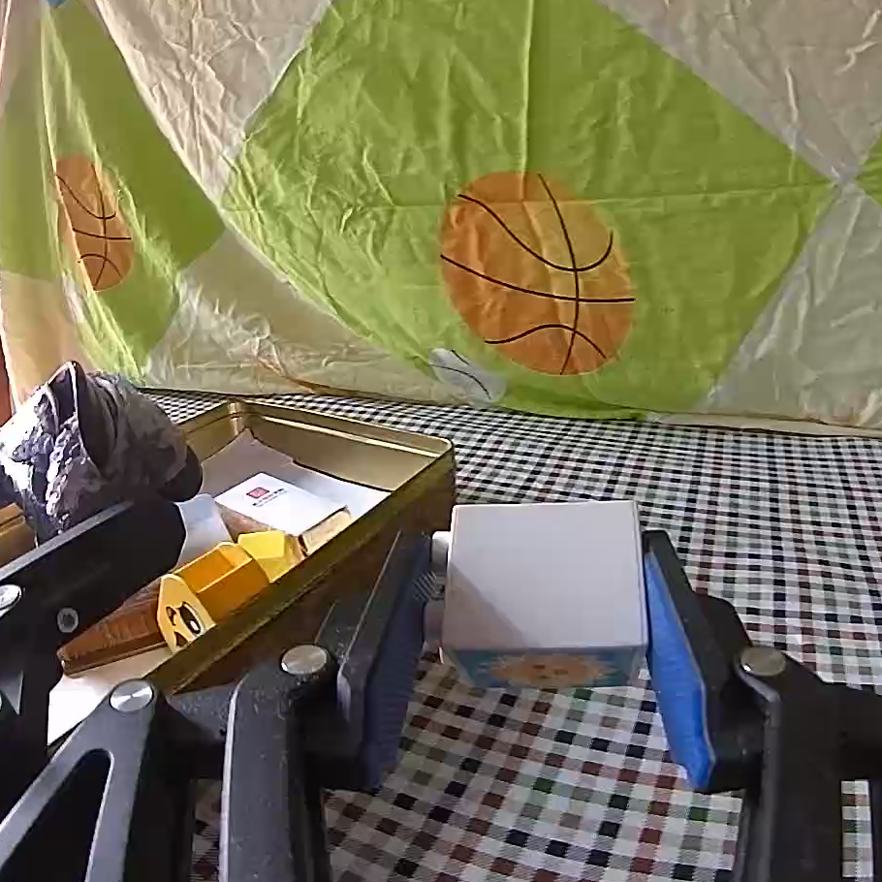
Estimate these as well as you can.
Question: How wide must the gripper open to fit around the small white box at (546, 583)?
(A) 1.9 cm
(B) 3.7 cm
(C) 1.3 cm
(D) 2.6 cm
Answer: B

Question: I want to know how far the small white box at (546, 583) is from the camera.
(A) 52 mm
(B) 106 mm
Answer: B

